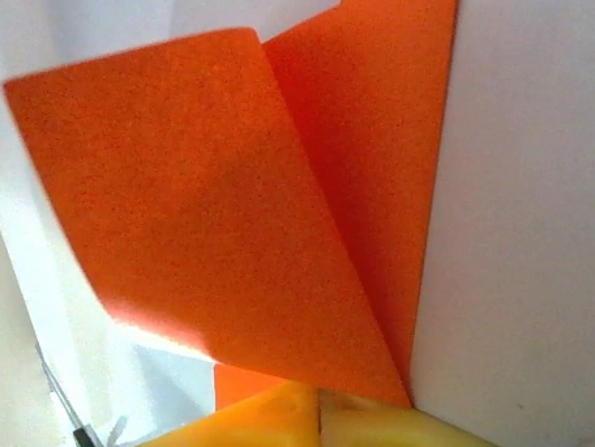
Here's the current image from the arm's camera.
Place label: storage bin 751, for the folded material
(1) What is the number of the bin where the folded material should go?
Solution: The folded material should go in bin 751.
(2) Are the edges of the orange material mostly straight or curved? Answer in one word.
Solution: Straight
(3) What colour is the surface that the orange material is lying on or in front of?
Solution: White or pale grey
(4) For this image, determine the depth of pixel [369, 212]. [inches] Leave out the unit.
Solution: 2.7
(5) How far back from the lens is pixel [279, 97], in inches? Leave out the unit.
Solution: 2.7
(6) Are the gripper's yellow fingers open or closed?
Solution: Closed, fingertips touching
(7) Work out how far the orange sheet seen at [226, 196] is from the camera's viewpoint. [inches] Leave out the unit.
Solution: 2.7
